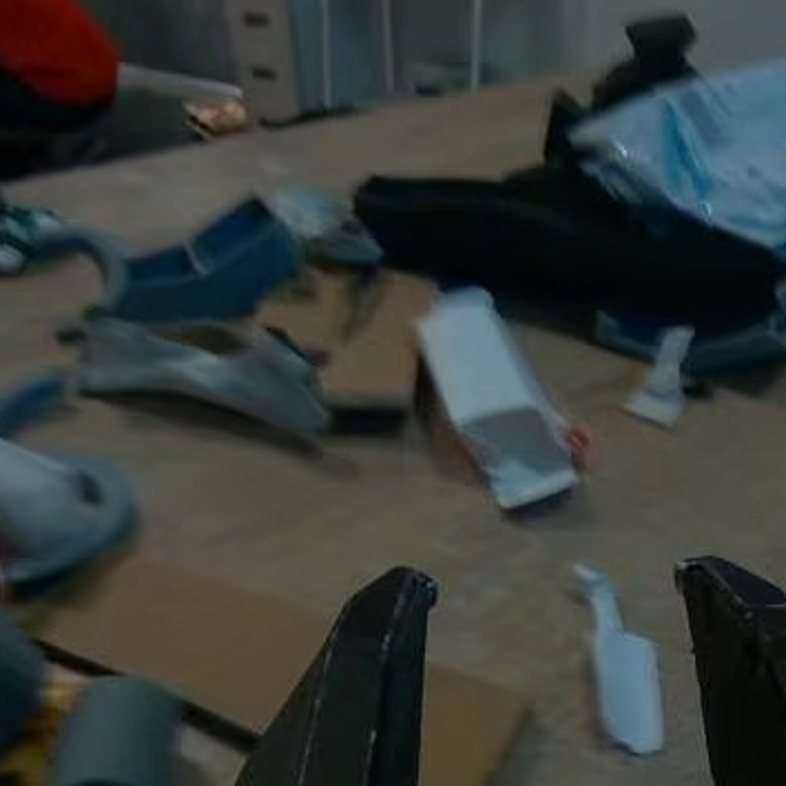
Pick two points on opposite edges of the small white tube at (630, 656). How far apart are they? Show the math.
Actual size ~ 1.9 cm
Edge pixels: (592, 663), (656, 652)
Size in pixels = sqrt((656 - 592)**2 + (663 - 652)**2) = 65 px
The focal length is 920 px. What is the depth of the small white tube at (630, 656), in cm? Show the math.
Distance = focal length * actual size / size in pixels = 920 * 1.9 / 65 = 26.9 cm
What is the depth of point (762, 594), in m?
0.096
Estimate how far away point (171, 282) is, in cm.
41.8
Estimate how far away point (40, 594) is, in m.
0.294
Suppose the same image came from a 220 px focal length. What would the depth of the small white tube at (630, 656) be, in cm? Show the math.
Distance = focal length * actual size / size in pixels = 220 * 1.9 / 65 = 6.4 cm
